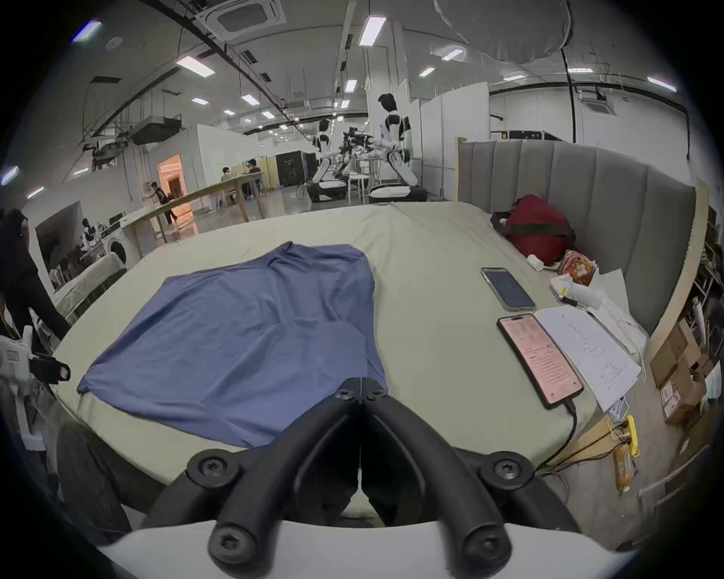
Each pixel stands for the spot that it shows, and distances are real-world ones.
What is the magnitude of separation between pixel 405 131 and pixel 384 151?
1.430ft

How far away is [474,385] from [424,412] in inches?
2.88

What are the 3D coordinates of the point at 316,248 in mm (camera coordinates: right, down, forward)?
(-113, -101, 517)

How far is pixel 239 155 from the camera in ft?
19.662

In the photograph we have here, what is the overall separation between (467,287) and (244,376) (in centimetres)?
40.3

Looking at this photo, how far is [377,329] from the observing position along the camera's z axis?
31.0 centimetres

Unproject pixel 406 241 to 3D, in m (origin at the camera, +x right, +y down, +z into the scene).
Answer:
(0.126, -0.136, 0.588)

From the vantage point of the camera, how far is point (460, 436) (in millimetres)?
168

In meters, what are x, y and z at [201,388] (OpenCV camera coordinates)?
(-0.216, 0.133, 0.215)

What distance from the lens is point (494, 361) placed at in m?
0.240

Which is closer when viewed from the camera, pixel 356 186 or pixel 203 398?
pixel 203 398

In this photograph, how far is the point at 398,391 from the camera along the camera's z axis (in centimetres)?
22.4

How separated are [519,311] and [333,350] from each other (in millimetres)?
317

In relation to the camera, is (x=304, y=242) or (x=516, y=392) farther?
(x=304, y=242)

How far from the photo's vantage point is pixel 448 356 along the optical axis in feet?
0.844

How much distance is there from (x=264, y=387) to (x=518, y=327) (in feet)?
1.211

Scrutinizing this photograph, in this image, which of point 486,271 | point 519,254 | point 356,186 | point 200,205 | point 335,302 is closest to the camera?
point 335,302

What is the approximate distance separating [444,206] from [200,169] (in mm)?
7447

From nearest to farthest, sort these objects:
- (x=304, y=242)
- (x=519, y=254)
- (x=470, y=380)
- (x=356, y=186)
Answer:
(x=470, y=380) < (x=519, y=254) < (x=304, y=242) < (x=356, y=186)

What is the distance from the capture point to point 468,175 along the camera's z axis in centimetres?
90.0

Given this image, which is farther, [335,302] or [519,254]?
[519,254]

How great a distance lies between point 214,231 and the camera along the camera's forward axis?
1025 mm

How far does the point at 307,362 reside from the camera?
0.255m
